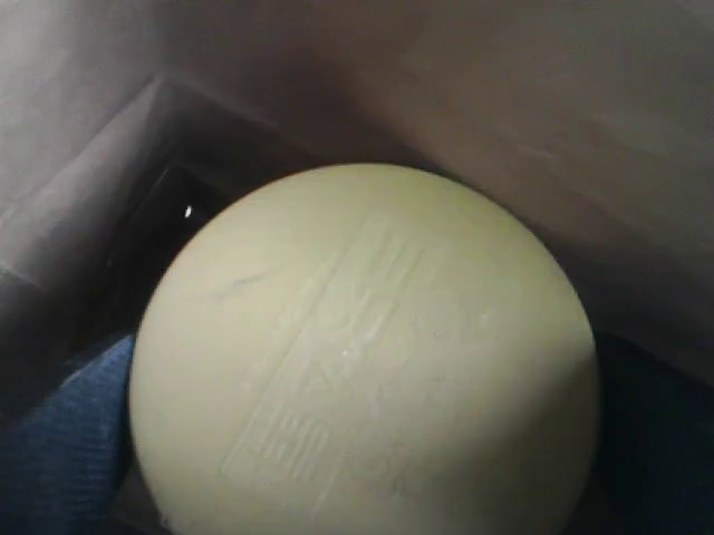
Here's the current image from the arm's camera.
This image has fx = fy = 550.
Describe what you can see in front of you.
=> A pale yellow, round object with faint raised markings on its surface fills the lower middle of the view. Blue material shows on both sides of it, and a dull greyish-brown, creased surface surrounds it. The lighting is dim, and a shadow falls across the lower right of the round object.
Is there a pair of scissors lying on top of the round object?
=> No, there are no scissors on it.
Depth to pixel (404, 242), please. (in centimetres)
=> Estimated at 8.5cm.
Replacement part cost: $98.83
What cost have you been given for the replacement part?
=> The replacement part costs $98.83.
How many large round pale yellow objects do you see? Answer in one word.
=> One
